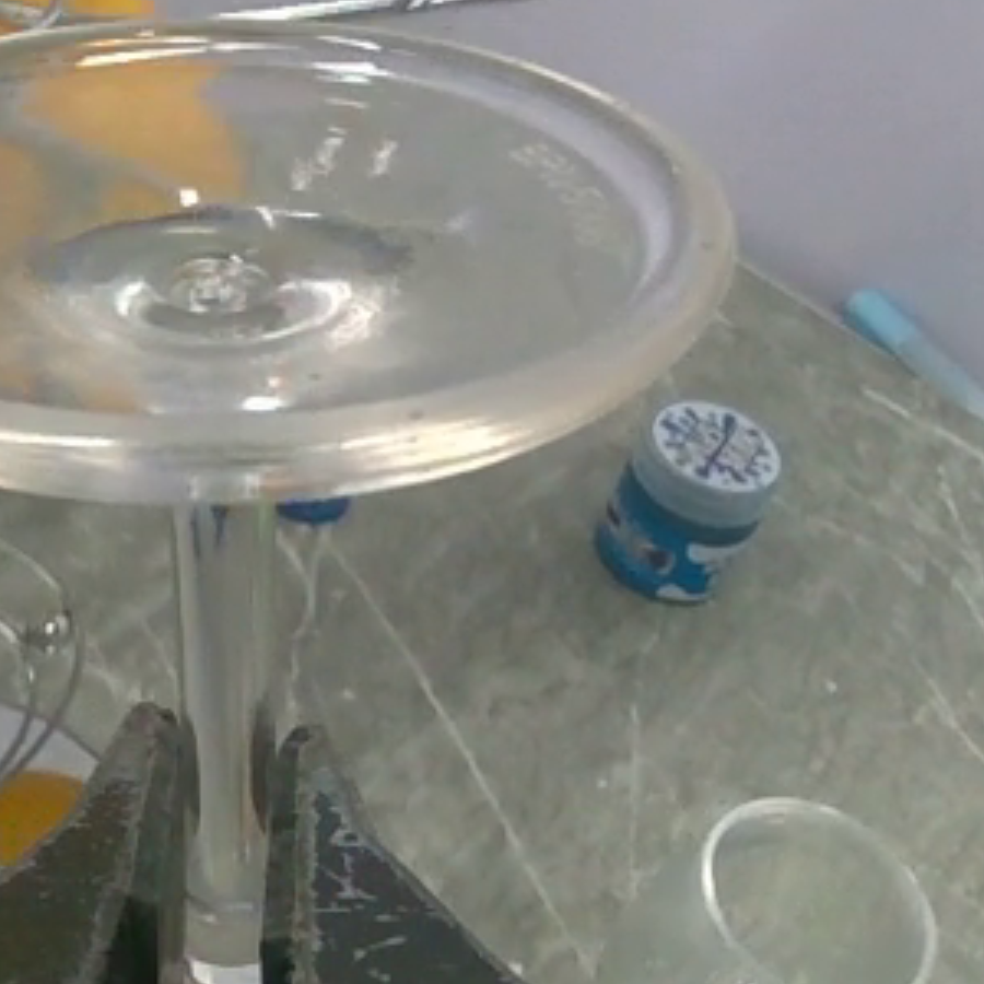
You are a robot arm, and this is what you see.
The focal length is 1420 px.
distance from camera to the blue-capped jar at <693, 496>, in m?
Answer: 0.604 meters
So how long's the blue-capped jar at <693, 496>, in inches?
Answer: 3.5 inches
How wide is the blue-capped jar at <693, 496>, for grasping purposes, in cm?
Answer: 6.2 centimeters
